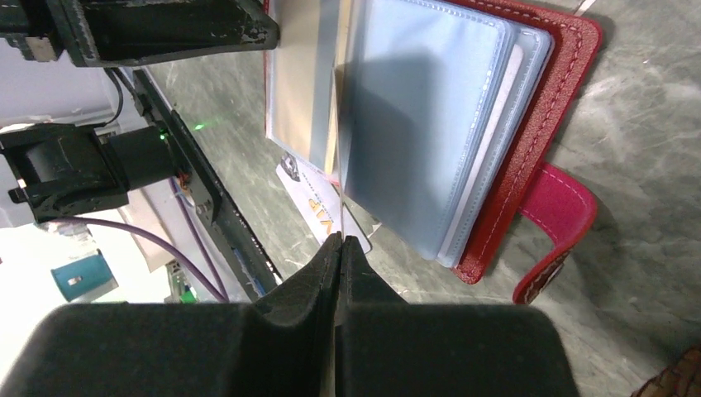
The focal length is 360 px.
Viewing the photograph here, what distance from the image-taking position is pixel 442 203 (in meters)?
0.139

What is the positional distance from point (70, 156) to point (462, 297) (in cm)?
36.7

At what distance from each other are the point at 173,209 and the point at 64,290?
237.7 centimetres

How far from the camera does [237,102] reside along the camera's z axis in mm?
269

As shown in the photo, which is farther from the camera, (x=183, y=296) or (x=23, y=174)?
(x=183, y=296)

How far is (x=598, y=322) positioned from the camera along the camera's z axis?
12.3cm

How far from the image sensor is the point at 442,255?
151 mm

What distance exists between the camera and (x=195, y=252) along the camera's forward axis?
2.009ft

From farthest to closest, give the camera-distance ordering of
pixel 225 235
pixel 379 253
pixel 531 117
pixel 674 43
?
pixel 225 235 → pixel 379 253 → pixel 531 117 → pixel 674 43

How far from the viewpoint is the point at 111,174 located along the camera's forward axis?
36.1 cm

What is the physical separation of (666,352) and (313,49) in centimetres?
17.3

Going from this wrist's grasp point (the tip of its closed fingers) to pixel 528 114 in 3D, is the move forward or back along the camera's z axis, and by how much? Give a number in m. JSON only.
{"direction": "back", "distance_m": 0.039}

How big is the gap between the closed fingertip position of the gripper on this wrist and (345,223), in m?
0.070

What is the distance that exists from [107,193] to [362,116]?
32.1 centimetres

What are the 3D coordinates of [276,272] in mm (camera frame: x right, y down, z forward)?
(-78, 73, 347)

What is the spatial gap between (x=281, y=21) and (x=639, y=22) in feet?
0.482

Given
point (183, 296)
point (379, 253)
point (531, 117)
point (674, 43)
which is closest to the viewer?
point (674, 43)

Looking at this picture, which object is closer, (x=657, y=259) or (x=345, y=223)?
(x=657, y=259)

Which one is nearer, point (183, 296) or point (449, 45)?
point (449, 45)

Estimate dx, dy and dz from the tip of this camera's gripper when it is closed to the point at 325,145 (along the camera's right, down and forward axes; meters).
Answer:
(-0.011, -0.045, 0.037)

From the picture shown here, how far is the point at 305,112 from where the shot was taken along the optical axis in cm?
18.7

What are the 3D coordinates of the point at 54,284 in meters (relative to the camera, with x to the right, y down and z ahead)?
(-2.001, 0.583, 2.349)

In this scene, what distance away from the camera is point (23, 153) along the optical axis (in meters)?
0.316

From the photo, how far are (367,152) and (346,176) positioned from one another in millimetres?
24

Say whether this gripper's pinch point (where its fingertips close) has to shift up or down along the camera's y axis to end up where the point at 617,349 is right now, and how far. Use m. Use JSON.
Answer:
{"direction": "down", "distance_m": 0.034}

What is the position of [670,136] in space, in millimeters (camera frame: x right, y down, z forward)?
(80, -15, 90)

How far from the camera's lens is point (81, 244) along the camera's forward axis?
2.507 m
